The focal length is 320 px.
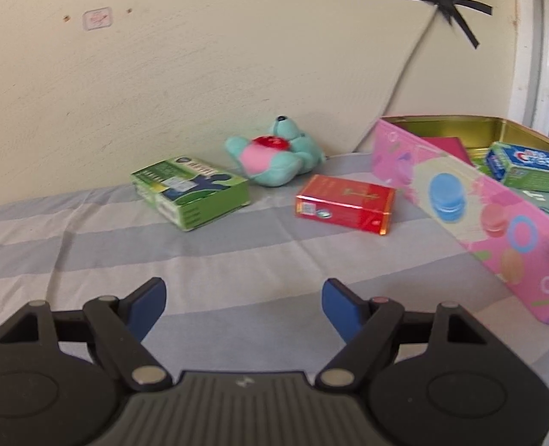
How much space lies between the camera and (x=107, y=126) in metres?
0.339

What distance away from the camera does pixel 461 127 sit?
0.424 meters

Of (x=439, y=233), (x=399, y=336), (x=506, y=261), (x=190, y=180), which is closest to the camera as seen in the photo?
(x=399, y=336)

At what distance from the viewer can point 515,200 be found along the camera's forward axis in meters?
0.193

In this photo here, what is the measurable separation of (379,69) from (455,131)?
0.501ft

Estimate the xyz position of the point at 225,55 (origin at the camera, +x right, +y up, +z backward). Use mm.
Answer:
(-55, 199, -339)

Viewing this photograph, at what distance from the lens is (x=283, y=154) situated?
0.330 m

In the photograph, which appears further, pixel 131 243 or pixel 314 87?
pixel 314 87

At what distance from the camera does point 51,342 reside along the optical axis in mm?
64

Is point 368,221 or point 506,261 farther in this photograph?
point 368,221

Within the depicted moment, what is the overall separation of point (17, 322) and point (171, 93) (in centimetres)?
33.5

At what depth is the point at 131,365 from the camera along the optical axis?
0.061m

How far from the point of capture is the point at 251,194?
13.48 inches

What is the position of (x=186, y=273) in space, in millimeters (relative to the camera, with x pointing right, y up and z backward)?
(-66, -39, -234)

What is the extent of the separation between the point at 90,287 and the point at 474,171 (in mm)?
324

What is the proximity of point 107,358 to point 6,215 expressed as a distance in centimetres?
38.8

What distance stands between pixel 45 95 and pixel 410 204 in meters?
0.442

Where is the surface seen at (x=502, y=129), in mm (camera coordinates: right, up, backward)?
(407, 156, -442)

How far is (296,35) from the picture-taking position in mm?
350

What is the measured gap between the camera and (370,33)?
14.66 inches

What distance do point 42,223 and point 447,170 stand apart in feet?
1.390

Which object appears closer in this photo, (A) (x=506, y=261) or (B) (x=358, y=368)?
(B) (x=358, y=368)

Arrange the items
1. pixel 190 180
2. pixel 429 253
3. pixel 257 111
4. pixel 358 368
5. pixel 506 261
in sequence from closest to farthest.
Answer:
pixel 358 368
pixel 506 261
pixel 429 253
pixel 190 180
pixel 257 111
